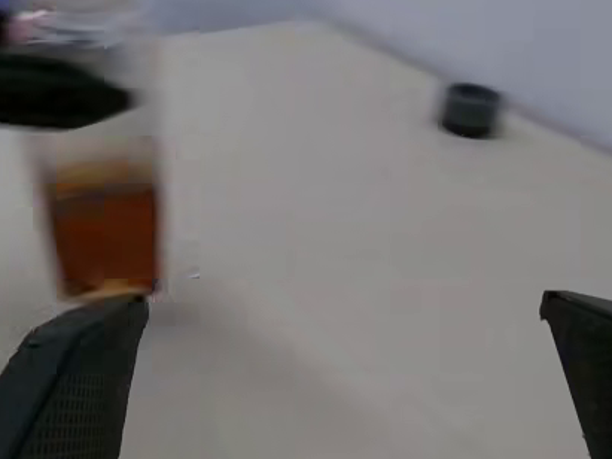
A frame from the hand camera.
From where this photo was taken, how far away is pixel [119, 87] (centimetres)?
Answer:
23.0cm
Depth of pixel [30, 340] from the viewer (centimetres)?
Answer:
7.4cm
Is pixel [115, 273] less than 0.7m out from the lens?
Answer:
yes
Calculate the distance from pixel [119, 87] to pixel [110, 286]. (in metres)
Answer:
0.109m
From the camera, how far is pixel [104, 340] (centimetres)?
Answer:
8.0cm
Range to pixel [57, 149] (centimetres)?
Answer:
24.2cm
